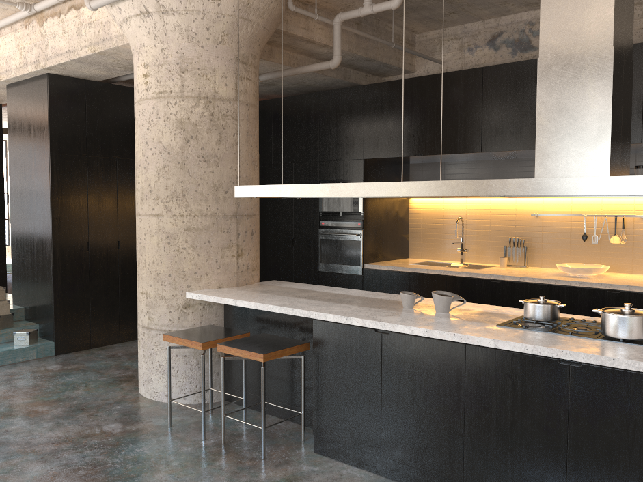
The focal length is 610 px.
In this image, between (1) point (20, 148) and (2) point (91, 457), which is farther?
(1) point (20, 148)

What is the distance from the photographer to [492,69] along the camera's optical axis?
19.6 ft

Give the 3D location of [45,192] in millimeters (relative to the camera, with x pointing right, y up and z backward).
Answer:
(-2968, 518, -6508)

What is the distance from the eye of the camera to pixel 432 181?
11.8 feet

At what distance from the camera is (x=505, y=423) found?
3.14m

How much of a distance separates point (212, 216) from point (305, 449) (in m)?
1.99

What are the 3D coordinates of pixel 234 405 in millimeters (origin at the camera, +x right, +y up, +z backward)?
(-712, -1349, -4970)

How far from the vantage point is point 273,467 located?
12.5ft

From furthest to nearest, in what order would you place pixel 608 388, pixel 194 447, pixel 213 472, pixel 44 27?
pixel 44 27 > pixel 194 447 > pixel 213 472 > pixel 608 388

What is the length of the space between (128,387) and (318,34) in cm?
392

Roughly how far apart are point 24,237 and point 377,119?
4228mm

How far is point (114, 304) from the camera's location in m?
7.07

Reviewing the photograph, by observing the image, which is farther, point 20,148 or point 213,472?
point 20,148

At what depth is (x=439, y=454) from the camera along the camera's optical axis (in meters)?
3.40

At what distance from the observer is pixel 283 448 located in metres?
4.10

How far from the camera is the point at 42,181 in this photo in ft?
21.5

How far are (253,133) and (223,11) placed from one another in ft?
3.29

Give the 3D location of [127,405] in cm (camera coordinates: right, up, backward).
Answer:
(-159, -135, -496)

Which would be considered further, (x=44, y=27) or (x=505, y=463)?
(x=44, y=27)

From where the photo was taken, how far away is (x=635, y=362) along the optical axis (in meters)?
2.73

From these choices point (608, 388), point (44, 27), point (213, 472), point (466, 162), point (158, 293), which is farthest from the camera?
point (466, 162)

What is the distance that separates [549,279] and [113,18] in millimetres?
4588

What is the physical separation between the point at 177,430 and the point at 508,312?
8.17ft
